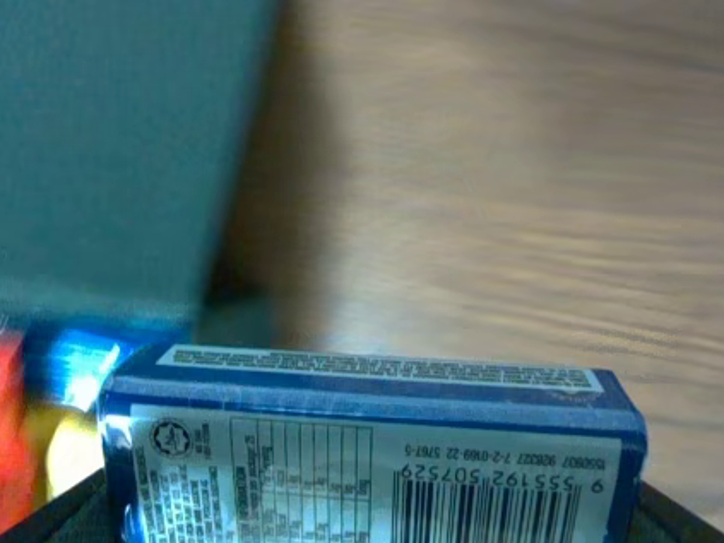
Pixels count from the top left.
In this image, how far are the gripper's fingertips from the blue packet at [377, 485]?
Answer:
Measured at the fingertips, my distance to the blue packet at [377, 485] is 23 millimeters.
